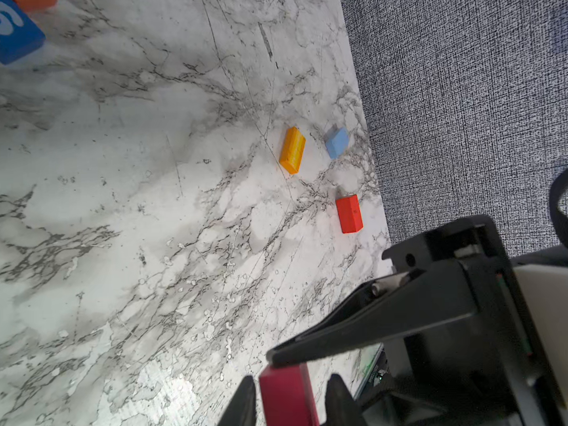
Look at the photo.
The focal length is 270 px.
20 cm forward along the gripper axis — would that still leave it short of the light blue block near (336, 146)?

yes

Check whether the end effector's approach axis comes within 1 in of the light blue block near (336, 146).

no

